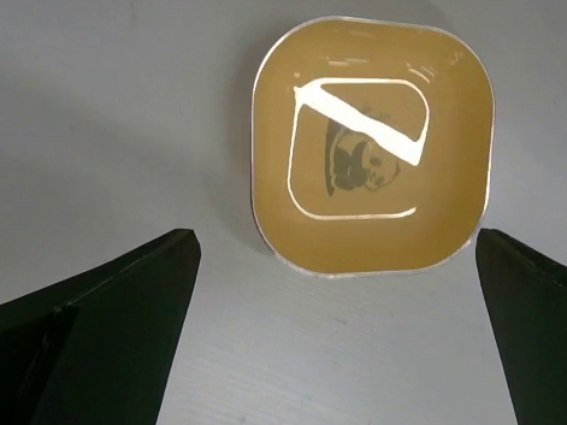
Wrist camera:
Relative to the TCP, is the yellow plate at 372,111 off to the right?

yes

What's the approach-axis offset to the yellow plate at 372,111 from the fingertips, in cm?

~13.7 cm

